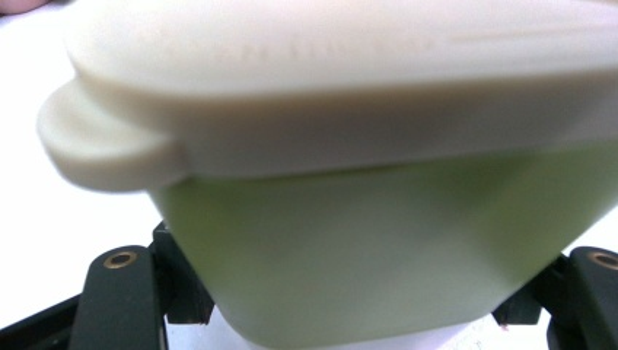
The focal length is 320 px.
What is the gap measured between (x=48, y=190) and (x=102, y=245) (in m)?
0.057

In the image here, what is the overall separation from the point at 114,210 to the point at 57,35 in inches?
9.43

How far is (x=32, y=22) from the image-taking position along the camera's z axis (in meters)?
0.313

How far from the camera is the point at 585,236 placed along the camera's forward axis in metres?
0.147

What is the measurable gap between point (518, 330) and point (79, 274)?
0.179m

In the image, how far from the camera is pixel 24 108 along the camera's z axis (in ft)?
0.730

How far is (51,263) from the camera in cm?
14.6

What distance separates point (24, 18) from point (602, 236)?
1.627 ft

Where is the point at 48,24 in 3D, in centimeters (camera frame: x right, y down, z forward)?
(-25.6, -14.9, 31.1)

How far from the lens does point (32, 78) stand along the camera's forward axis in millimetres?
248

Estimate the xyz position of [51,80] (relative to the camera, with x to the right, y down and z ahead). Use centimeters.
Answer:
(-20.0, -7.3, 24.5)

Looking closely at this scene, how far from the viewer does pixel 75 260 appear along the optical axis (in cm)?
14.6

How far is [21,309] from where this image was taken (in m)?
0.132

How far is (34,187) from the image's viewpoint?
17.6 centimetres

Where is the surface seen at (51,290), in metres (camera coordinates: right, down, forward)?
(-0.112, 0.051, 0.137)

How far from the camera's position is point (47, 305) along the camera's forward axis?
0.133 meters
